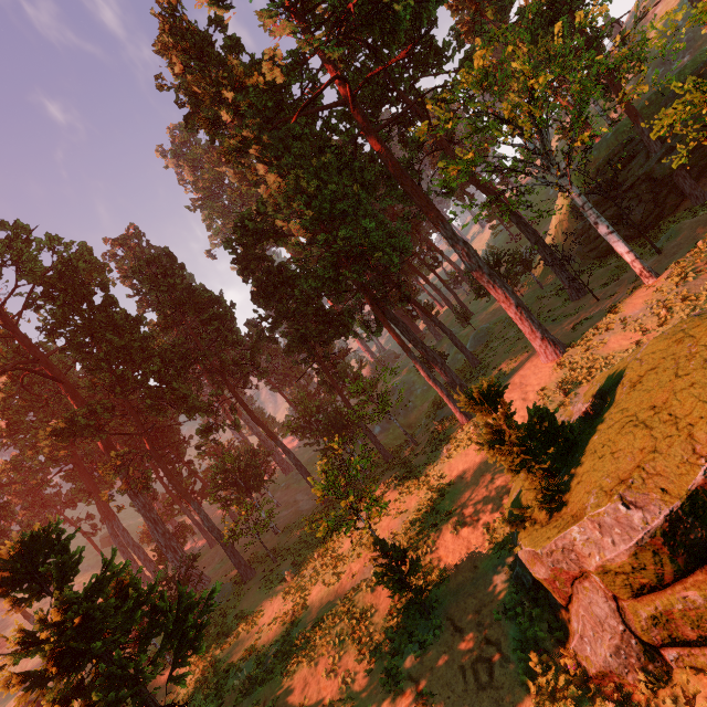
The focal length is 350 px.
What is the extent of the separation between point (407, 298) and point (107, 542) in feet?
247

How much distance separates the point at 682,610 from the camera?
21.7 ft

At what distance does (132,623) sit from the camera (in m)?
12.9

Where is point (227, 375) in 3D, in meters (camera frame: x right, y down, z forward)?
(-14.13, 2.41, 39.50)

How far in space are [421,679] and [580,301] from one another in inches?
1012

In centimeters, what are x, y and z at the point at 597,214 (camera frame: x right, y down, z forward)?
(1391, -792, 2019)

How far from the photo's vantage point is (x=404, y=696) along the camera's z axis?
11.1 m

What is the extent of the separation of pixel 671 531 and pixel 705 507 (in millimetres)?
693

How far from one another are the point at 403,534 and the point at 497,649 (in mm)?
8279

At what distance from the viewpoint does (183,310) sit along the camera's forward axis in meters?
37.2

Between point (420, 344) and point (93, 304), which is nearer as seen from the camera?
point (420, 344)

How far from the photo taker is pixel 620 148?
94.1ft

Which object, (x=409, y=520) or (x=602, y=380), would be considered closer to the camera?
(x=602, y=380)

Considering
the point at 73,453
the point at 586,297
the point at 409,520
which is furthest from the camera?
the point at 73,453

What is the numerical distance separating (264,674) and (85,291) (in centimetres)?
3092

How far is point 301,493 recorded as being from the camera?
136 feet

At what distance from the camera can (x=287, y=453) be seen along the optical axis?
33531 millimetres

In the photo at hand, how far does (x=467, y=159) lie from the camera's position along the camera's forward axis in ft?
63.2

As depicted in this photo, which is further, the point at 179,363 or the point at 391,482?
the point at 179,363

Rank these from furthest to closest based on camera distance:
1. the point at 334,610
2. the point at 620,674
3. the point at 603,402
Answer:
the point at 334,610, the point at 603,402, the point at 620,674

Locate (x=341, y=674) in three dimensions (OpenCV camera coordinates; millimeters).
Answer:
(-440, 12170, 13406)

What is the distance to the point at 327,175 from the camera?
75.6ft

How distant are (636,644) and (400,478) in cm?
1777
